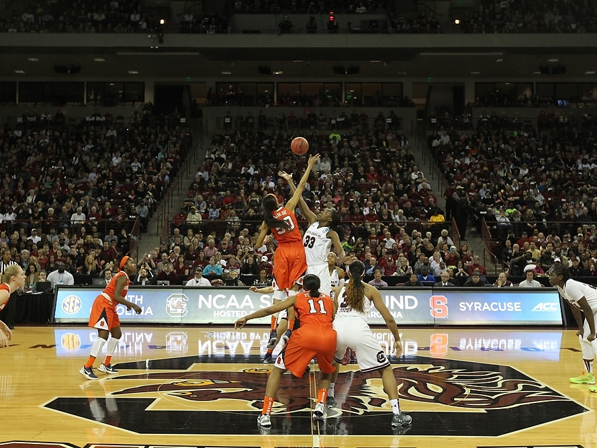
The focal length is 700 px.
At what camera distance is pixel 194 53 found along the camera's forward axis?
100ft

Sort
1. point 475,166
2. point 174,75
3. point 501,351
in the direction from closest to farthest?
1. point 501,351
2. point 475,166
3. point 174,75

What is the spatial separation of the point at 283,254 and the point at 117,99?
28718mm

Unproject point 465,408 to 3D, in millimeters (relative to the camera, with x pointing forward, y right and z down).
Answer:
(8208, 1968, 2173)

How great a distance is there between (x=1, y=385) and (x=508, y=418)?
6660mm

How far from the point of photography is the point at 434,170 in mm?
29298

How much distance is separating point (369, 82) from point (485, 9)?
705cm

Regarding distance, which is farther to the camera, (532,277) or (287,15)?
(287,15)

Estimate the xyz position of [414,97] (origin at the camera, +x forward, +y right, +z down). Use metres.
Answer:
(37.09, 6.14, -6.75)

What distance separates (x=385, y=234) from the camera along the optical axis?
2075 centimetres

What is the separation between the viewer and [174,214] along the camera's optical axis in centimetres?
2541

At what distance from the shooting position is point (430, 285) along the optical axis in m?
17.6

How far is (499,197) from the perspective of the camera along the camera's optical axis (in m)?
24.4

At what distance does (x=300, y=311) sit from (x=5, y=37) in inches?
1062

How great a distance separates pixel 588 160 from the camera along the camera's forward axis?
2836cm

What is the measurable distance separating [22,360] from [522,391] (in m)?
8.02

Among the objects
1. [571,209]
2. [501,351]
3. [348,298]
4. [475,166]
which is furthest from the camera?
[475,166]

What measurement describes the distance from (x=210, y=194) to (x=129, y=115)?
11994 mm

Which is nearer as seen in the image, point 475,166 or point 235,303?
point 235,303

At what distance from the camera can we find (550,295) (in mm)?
17295

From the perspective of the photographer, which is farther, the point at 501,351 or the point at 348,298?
the point at 501,351

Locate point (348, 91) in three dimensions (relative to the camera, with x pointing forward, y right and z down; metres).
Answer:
(35.92, 2.56, -6.84)

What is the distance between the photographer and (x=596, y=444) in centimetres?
671
